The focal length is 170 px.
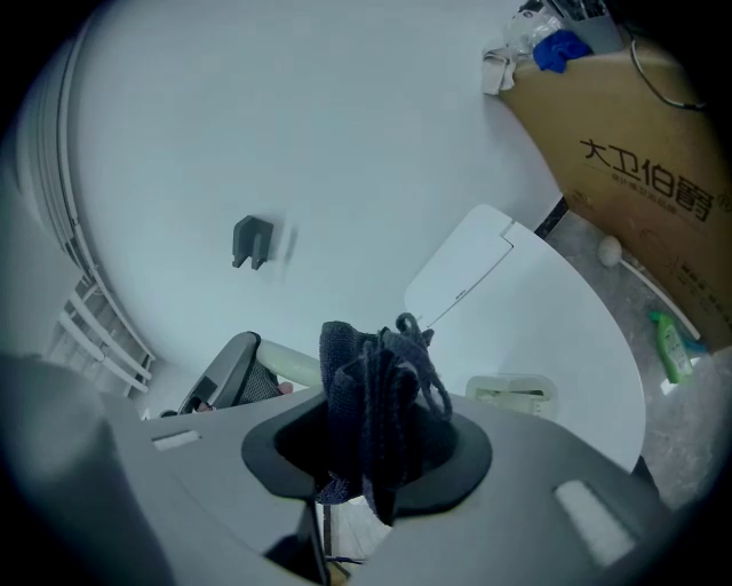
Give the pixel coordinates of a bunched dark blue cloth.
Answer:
[368,383]

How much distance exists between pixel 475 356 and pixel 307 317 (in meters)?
0.773

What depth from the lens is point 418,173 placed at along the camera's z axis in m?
0.432

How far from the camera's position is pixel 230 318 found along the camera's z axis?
85.7cm

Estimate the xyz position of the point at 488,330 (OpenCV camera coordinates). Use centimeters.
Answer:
(25.2, 6.5, 31.2)

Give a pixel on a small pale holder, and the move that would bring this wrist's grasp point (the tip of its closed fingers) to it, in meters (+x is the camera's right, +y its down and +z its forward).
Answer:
[510,394], offset (0.196, 0.073, 0.065)

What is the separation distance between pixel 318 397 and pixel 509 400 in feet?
0.798

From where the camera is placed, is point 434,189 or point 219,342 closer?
point 434,189

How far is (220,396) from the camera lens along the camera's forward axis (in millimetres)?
102

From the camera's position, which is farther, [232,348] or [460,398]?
[232,348]

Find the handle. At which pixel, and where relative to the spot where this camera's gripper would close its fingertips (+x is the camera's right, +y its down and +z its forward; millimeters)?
[287, 369], offset (-62, 8, 29)

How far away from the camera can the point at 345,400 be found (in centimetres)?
7.4

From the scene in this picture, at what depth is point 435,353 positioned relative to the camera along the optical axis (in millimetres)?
426

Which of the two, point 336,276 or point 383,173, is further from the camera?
point 336,276

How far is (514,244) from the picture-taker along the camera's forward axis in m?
0.293

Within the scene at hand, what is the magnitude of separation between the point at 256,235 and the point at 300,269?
8.78 inches

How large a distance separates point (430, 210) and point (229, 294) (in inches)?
37.87

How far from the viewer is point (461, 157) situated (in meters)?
0.390

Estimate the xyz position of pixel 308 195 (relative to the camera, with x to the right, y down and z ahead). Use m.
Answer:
(-0.180, -0.315, 0.465)

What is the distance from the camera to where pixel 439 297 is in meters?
0.465
